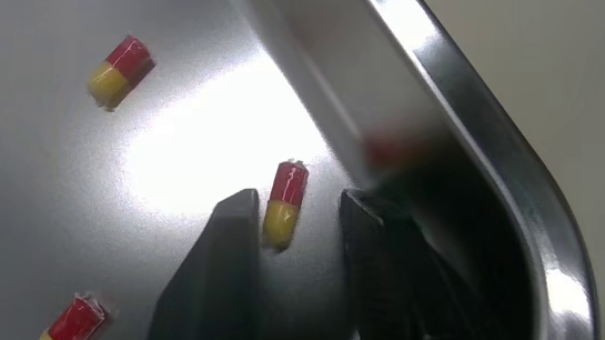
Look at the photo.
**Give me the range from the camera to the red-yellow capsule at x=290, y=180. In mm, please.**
Around 104 millimetres

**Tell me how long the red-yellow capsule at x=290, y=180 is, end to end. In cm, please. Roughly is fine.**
Around 2 centimetres

